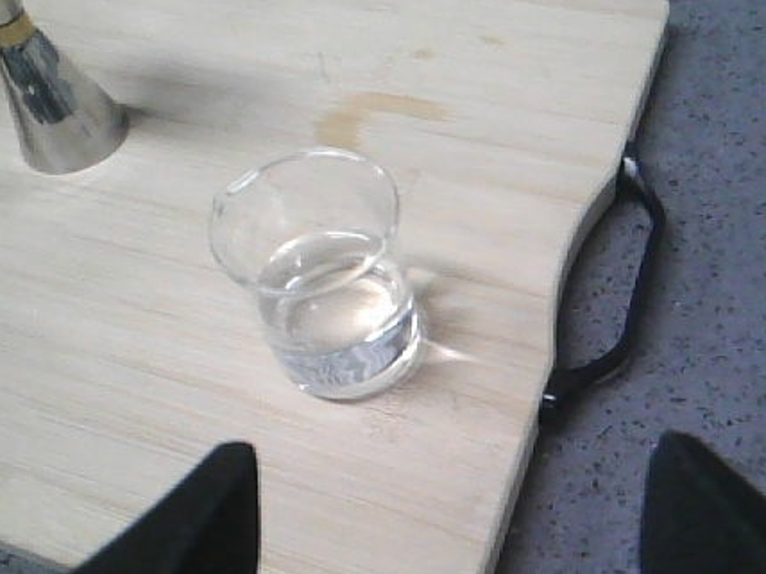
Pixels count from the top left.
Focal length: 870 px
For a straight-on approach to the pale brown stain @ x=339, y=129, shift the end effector 4.4 centimetres to the left and 0.2 centimetres up.
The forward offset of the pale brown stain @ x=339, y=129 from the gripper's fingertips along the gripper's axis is 22.9 centimetres.
